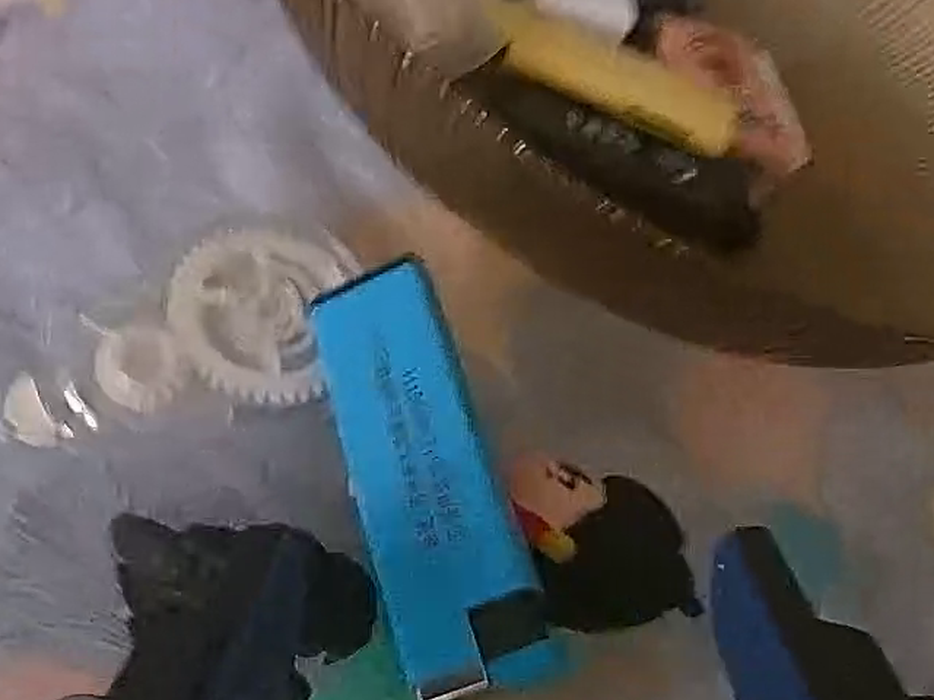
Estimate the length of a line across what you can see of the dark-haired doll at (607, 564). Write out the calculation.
Physical size ≈ 3.1 cm
Endpoints: (585, 472), (624, 629)
Size in the image = √((624 - 585)² + (629 - 472)²) = 162 px
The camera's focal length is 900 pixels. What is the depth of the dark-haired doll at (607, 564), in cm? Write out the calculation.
Distance from the camera = focal length × physical size / size in the image = 900 × 3.1 / 162 = 17.2 cm
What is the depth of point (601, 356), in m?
0.219
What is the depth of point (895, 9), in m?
0.299
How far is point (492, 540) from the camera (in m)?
0.138
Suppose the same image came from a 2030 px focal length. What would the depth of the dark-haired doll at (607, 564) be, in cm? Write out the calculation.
Distance from the camera = focal length × physical size / size in the image = 2030 × 3.1 / 162 = 38.8 cm
